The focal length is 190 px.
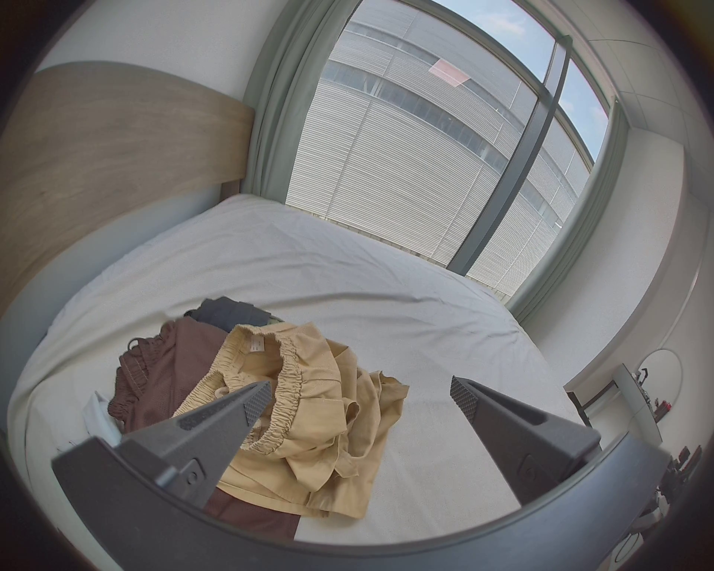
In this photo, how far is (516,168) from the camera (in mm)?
980

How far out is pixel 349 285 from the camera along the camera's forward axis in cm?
62.7

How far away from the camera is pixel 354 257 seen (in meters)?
0.828

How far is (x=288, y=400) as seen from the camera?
0.631 ft

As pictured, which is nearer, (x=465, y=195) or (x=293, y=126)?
(x=293, y=126)

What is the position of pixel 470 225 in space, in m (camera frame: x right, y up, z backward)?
(0.880, 0.465, -1.319)

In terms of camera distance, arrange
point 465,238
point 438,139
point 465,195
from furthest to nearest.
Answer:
1. point 465,238
2. point 465,195
3. point 438,139

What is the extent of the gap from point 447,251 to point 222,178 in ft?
5.036

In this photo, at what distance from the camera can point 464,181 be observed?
3.724 ft

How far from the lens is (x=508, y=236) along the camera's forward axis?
1.267 metres

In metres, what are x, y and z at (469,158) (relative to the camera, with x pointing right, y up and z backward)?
(0.766, 0.869, -1.047)

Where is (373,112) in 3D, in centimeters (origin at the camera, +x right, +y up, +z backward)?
(10.2, 102.2, -89.5)

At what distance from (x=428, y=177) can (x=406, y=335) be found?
1.081 meters

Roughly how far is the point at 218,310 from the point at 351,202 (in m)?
1.081

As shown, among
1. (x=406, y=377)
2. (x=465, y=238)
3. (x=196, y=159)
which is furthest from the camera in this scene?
(x=465, y=238)

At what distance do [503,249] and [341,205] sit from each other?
131.9 centimetres

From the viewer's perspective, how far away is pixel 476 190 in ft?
3.835

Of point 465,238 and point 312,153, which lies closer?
point 312,153

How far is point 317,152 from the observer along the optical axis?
100.1cm

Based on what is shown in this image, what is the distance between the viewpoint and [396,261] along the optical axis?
1.006m

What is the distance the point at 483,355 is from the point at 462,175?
45.89 inches

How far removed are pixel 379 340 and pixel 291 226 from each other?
0.640 metres
